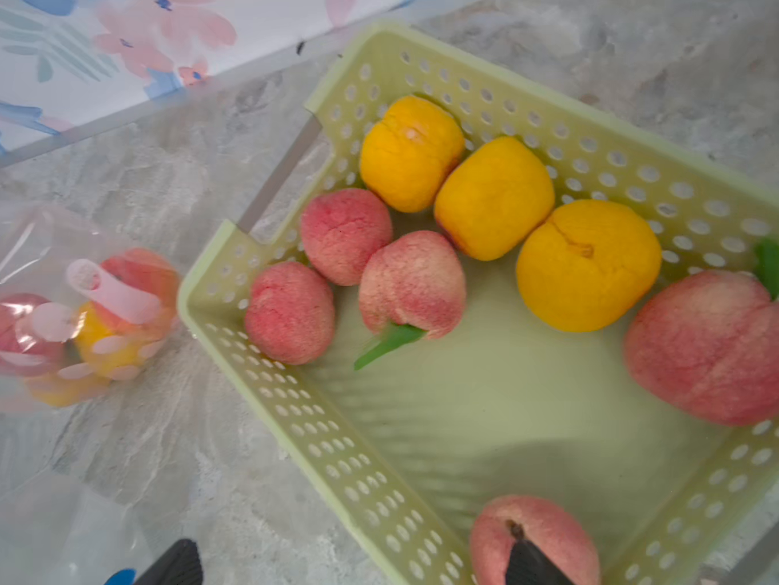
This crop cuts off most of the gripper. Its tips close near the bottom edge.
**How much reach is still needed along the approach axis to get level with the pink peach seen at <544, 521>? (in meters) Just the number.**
0.070

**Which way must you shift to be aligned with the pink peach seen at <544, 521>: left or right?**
right

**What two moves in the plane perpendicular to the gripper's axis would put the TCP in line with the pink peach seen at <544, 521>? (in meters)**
right by 0.091, then down by 0.069

